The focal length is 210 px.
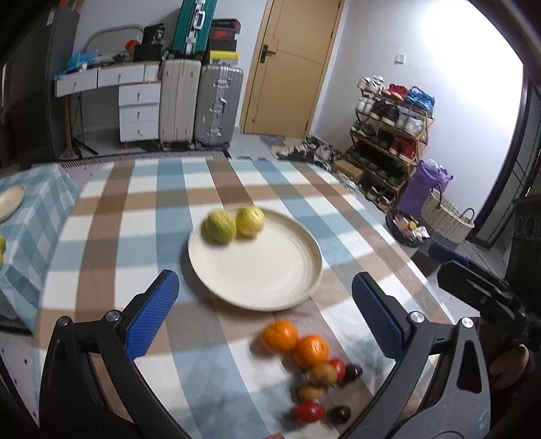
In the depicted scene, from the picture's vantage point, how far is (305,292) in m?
0.290

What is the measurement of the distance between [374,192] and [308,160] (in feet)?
2.557

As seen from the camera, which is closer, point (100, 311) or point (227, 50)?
point (100, 311)

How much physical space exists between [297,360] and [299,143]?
2.865m

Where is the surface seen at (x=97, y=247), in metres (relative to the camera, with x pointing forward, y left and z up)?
(0.290, 0.312, -0.066)

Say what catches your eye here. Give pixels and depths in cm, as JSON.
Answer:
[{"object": "checked tablecloth", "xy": [112, 257], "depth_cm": 28.7}]

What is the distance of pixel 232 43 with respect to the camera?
148.8cm

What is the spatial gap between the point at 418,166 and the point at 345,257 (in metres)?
1.502

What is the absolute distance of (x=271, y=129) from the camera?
9.019ft

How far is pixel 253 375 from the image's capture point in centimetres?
20.4

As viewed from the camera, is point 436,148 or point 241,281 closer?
point 241,281

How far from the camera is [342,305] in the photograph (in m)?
0.319

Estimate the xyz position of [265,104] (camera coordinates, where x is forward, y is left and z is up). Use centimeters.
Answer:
(247.4, -0.4, 141.1)

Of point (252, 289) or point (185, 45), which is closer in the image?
point (252, 289)

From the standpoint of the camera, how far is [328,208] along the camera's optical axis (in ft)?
1.836

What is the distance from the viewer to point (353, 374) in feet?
0.652

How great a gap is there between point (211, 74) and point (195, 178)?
152.5 cm

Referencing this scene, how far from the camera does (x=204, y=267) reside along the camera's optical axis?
0.321m
